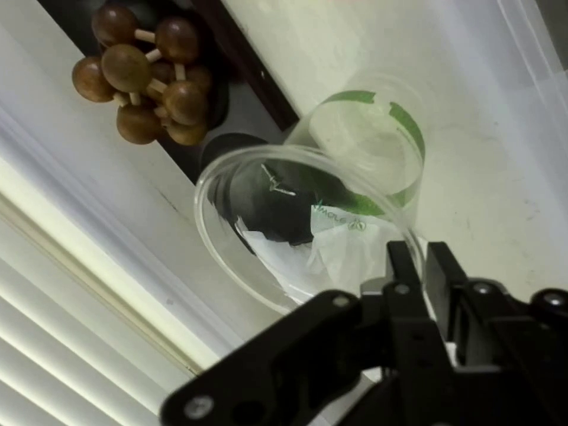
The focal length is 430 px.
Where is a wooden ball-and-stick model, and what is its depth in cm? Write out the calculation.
Location: (122, 76)
Edges: (132, 142), (153, 33)
Span in pixels = √((153 − 132)² + (142 − 33)²) = 111 px
Physical span ≈ 6.0 cm
Distance from the camera = focal length × physical span ÷ span in pixels = 430 × 6.0 ÷ 111 = 23.2 cm
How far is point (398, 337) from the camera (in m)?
0.10
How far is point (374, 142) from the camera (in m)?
0.24
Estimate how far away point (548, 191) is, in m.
0.24
